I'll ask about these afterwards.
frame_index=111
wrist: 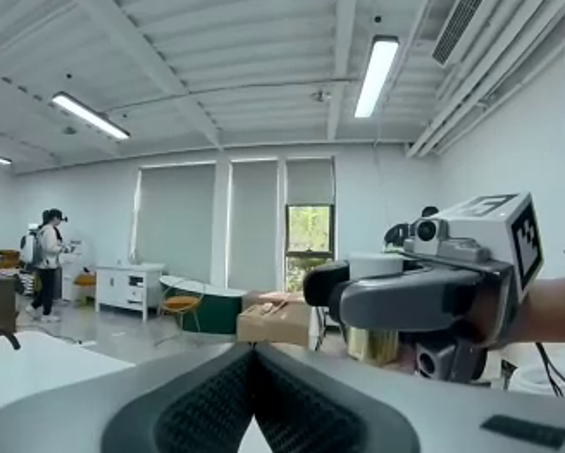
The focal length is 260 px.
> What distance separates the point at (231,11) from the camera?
Estimated at 5.2 feet.
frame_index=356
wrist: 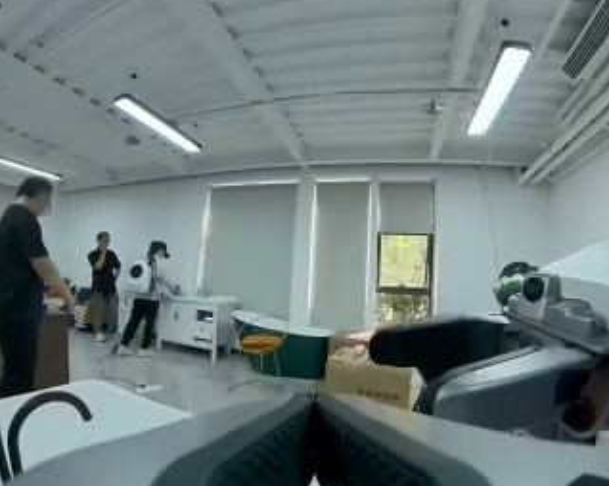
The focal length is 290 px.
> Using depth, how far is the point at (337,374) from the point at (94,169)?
Around 17.0 feet, point to point.
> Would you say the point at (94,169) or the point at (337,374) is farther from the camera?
the point at (94,169)
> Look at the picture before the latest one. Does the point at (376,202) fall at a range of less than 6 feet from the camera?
Nope
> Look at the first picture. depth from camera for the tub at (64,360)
Roughly 3.0 feet.
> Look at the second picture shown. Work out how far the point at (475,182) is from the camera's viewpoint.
That's 11.2 feet.
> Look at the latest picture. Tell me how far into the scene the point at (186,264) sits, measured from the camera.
Approximately 14.1 feet.
